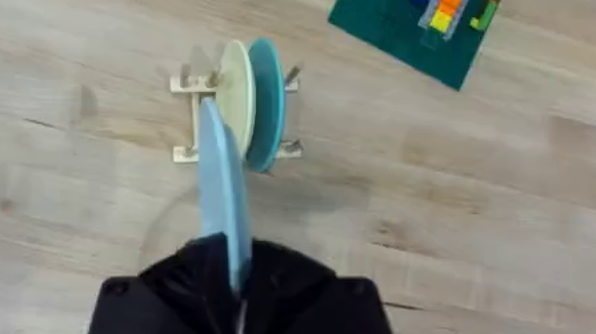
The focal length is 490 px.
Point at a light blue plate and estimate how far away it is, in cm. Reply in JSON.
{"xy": [264, 60], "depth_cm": 40.3}
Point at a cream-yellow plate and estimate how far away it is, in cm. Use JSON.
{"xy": [235, 87], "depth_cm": 41.4}
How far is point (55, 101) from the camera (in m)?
0.471
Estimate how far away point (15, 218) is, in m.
0.466
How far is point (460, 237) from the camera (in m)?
0.525
